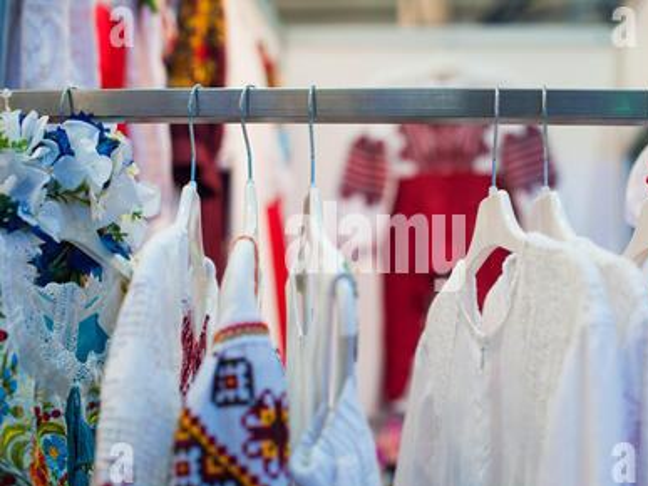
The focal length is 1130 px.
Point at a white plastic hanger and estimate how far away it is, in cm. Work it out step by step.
Position in the image: (195, 225)
Edges: (191, 89), (198, 330)
Span in the image = √((198 − 191)² + (330 − 89)²) = 241 px
Actual span ≈ 30.0 cm
Depth = focal length × actual span / span in the image = 1130 × 30.0 / 241 = 140.7 cm
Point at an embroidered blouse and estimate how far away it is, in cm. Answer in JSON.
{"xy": [235, 406], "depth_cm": 120.4}
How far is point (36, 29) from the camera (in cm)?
190.2
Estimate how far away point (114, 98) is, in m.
1.493
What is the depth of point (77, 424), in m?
1.528
